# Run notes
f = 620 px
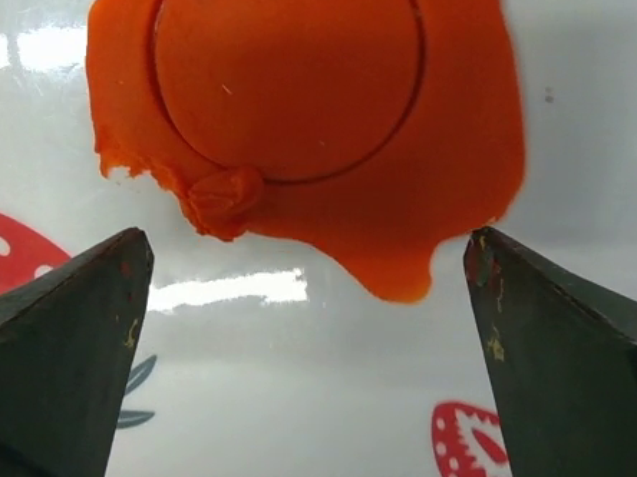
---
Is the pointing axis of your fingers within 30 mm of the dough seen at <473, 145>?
No

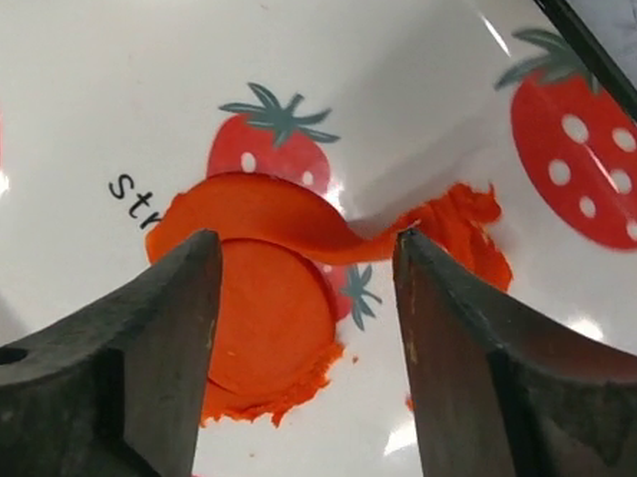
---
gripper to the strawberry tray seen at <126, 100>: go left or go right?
Relative to the end effector, the strawberry tray seen at <126, 100> falls on the left.

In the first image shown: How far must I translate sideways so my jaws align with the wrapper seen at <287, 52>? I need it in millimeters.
Taken left-right from the claw, the wrapper seen at <287, 52> is located 5 mm to the left.

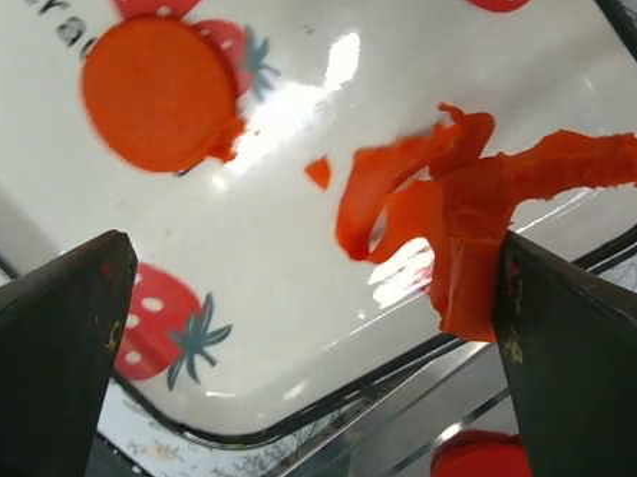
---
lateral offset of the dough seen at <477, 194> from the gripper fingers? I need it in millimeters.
The sideways correction needed to align the end effector with the dough seen at <477, 194> is 36 mm to the right.

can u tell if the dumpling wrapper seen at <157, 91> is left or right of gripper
In this image, the dumpling wrapper seen at <157, 91> sits on the gripper's left.

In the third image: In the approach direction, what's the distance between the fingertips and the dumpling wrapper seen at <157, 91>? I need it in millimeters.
Counting only the direction the gripper points, the dumpling wrapper seen at <157, 91> is ahead of the jaw tips by 99 mm.

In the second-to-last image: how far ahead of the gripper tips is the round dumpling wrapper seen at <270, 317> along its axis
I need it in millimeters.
The remaining forward travel before the fingers are even with the round dumpling wrapper seen at <270, 317> is 25 mm.

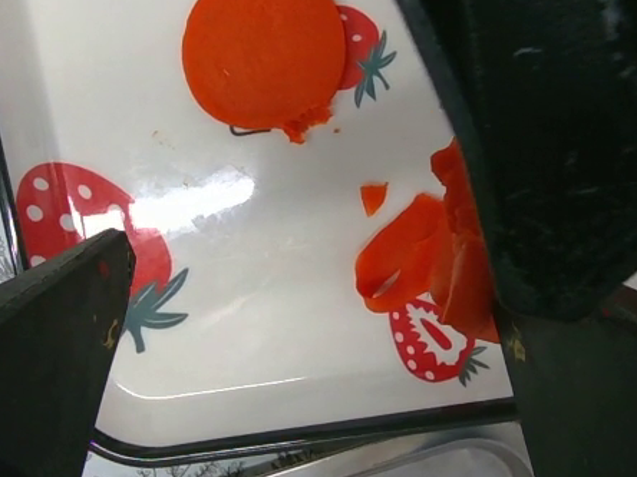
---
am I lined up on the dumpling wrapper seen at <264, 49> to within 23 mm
No

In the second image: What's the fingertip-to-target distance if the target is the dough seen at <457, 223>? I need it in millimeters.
The Euclidean distance from the gripper fingertips to the dough seen at <457, 223> is 80 mm.

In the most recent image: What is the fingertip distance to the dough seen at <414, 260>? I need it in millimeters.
Distance from the claw tips to the dough seen at <414, 260> is estimated at 104 mm.

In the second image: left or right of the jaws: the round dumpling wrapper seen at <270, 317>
Horizontally, the round dumpling wrapper seen at <270, 317> is offset from the gripper to the left.

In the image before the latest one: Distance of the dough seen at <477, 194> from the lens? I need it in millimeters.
The dough seen at <477, 194> sits 131 mm from the camera.

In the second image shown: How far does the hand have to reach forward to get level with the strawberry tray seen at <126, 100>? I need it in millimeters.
The fingertips would draw level with the strawberry tray seen at <126, 100> after a forward move of 89 mm.

